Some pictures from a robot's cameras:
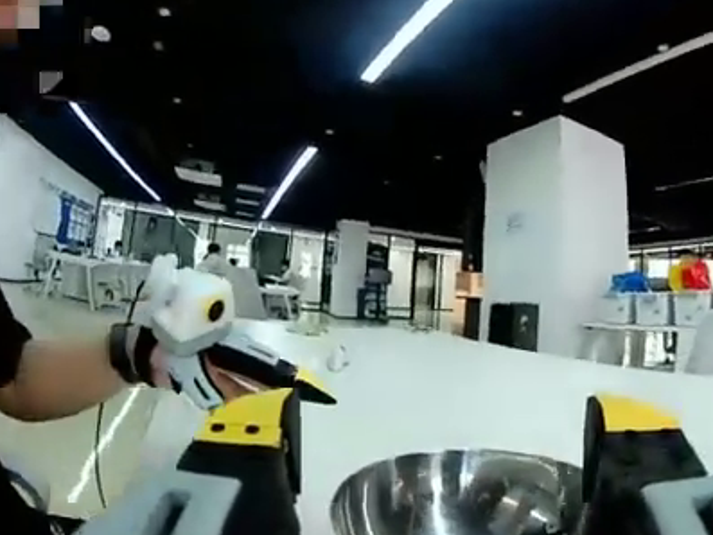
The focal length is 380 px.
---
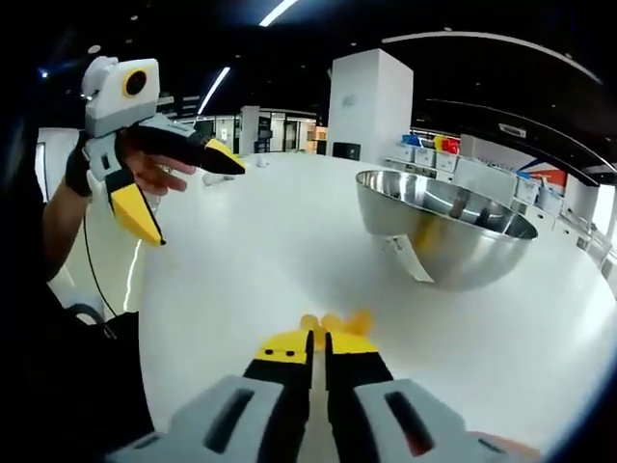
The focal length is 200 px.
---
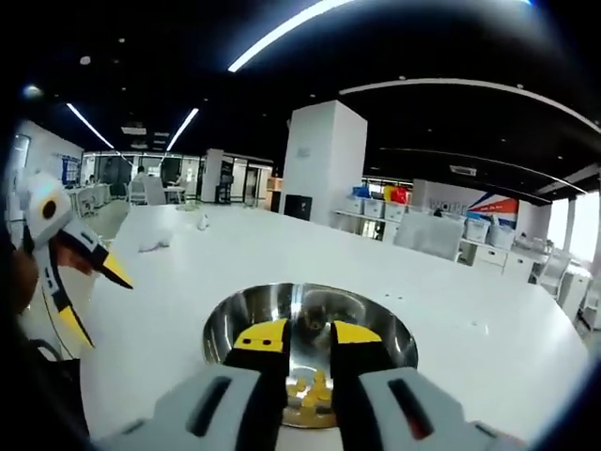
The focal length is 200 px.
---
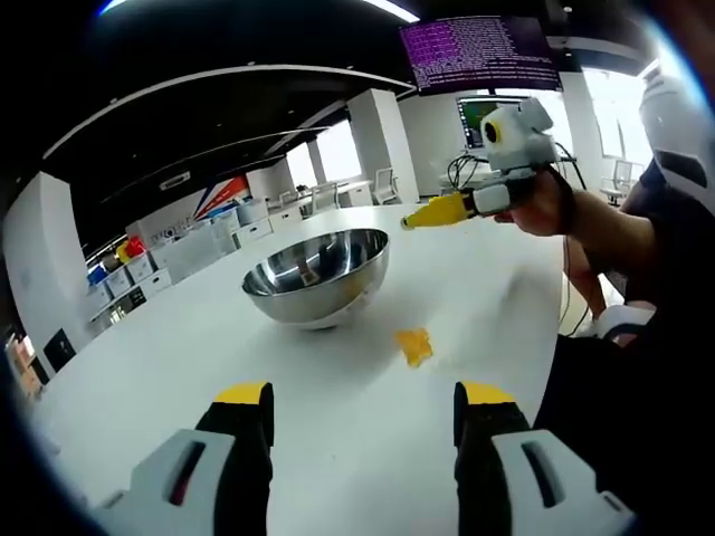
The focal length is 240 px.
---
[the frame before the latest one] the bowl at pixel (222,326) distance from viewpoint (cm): 16.1
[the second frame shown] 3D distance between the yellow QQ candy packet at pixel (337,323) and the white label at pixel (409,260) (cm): 7.0
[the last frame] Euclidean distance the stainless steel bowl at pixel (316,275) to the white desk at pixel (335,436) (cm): 24.9
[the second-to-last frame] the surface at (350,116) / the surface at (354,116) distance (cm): 12.0
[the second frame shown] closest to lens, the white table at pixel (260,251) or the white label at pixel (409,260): white label
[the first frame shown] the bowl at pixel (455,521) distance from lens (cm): 25.6
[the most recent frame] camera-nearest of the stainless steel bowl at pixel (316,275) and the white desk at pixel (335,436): white desk
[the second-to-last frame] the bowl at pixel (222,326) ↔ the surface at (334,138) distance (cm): 312.1
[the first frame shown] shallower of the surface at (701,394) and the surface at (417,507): surface at (417,507)
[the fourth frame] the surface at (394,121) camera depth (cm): 375.3
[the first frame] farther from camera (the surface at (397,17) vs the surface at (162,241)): surface at (162,241)
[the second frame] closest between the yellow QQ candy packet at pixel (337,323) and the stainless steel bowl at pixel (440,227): stainless steel bowl
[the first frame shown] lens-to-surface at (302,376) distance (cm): 37.7
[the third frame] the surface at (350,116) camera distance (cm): 307.1
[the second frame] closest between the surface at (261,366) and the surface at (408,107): surface at (261,366)
